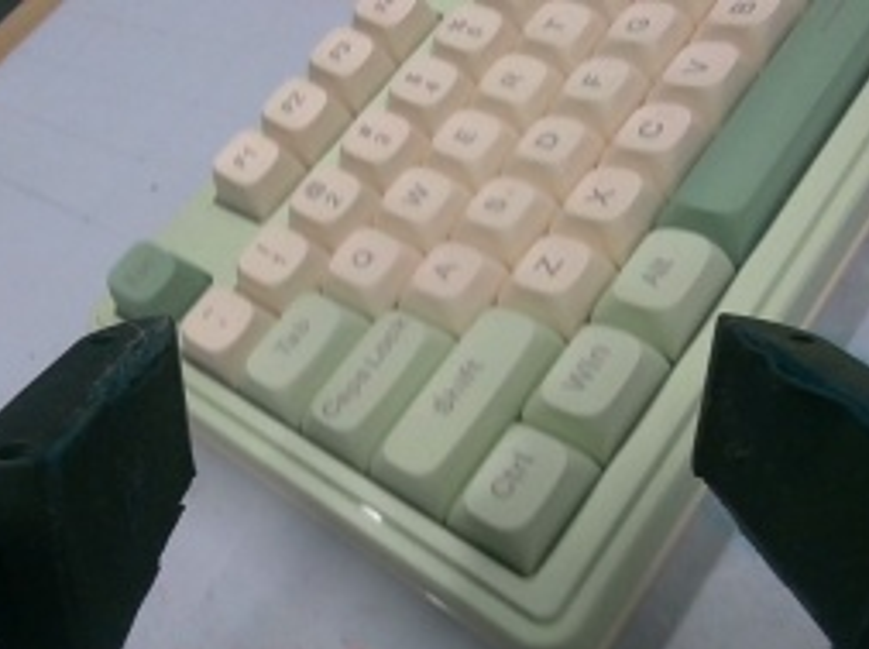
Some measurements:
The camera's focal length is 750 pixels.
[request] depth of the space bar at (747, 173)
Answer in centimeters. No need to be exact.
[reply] Maybe 14 centimeters.
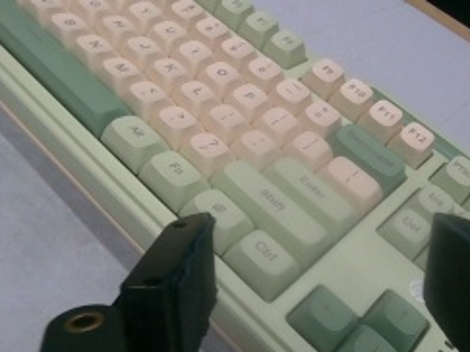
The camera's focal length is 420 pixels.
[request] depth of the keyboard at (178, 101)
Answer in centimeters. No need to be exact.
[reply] Maybe 18 centimeters.
